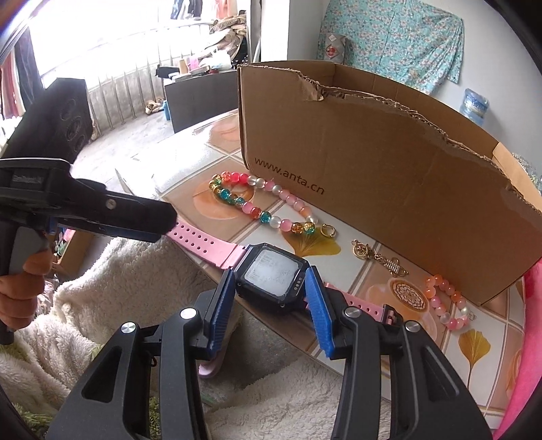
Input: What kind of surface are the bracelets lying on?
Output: They are lying on a tiled tabletop with a leaf pattern on some of its tiles.
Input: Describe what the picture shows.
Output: A black gripper is held over a tiled table with a pink-strapped watch, beaded bracelets, a small metal trinket and an open cardboard box, with a balcony railing in the background.
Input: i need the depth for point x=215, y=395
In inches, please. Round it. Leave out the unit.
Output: 16
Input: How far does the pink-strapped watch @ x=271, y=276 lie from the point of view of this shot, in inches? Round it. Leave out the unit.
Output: 5
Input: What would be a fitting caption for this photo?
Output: A black gripper reaches toward a watch on a tiled tabletop beside a cardboard box.
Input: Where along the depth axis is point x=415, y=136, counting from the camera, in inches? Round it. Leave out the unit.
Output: 4
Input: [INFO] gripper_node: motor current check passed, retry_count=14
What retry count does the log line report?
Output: The log line reports a retry count of 14.
